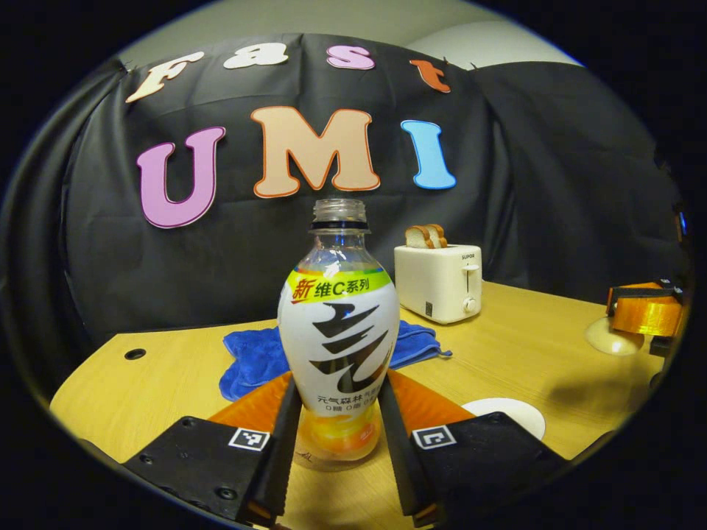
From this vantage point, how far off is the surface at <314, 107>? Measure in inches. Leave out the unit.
21.2
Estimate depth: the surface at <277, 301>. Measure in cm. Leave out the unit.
56.5
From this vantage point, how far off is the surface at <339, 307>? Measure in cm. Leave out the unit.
8.1
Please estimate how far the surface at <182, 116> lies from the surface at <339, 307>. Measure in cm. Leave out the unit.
72.5
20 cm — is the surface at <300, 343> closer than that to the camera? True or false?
True.
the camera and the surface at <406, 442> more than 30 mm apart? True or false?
True.
